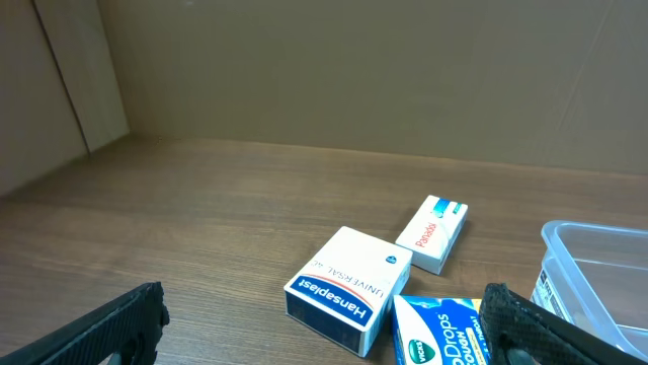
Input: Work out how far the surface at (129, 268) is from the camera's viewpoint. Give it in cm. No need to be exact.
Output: Roughly 35 cm from the viewpoint.
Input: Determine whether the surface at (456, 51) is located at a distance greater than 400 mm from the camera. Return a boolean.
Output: true
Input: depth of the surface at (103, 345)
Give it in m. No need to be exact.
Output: I'd estimate 0.07 m.
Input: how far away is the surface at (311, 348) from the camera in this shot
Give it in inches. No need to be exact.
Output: Looks like 11 in.
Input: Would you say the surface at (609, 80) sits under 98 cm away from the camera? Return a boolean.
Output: true
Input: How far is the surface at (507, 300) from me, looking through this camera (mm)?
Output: Around 82 mm.
